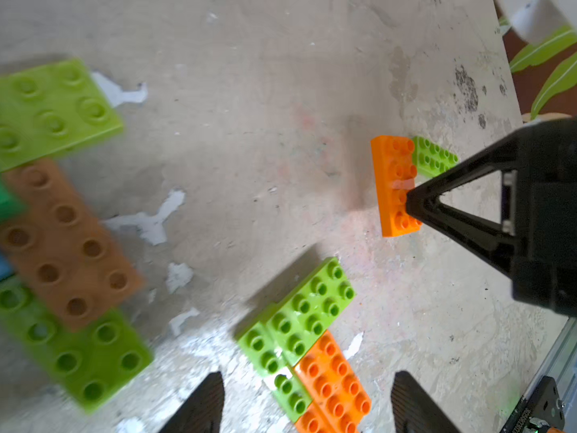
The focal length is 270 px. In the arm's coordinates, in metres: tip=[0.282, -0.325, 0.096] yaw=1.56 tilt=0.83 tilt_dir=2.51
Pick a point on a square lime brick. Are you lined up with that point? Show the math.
Square lime brick: at (39, 112)
Spot straight below the gripper: (244, 348)
Offset right in the picture ≈ -0.096 m
Offset up in the picture ≈ 0.100 m
Picture right, in the arm's axes = (cos(yaw), sin(yaw)) = (cos(1.56), sin(1.56)) = (0.011, 1.000)
Picture up, in the arm's axes = (-sin(yaw), cos(yaw)) = (-1.000, 0.011)
Move = offset right × picture right + offset up × picture up = -0.096 × (0.011, 1.000) + 0.100 × (-1.000, 0.011) = (-0.101, -0.095) m
Target = tip + move = (0.282, -0.325) + (-0.101, -0.095) = (0.181, -0.420) m
Distance to move = √((-0.101)² + (-0.095)²) = 0.139 m
Lined up (within 0.02 m)? 0.139 ≥ 0.02, so no
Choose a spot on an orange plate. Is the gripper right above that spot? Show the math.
Orange plate: at (63, 252)
Spot straight below the gripper: (244, 348)
Offset right in the picture ≈ -0.083 m
Offset up in the picture ≈ 0.046 m
Picture right, in the arm's axes = (cos(yaw), sin(yaw)) = (cos(1.56), sin(1.56)) = (0.011, 1.000)
Picture up, in the arm's axes = (-sin(yaw), cos(yaw)) = (-1.000, 0.011)
Move = offset right × picture right + offset up × picture up = -0.083 × (0.011, 1.000) + 0.046 × (-1.000, 0.011) = (-0.047, -0.082) m
Target = tip + move = (0.282, -0.325) + (-0.047, -0.082) = (0.235, -0.407) m
Distance to move = √((-0.047)² + (-0.082)²) = 0.095 m
Lined up (within 0.02 m)? 0.095 ≥ 0.02, so no
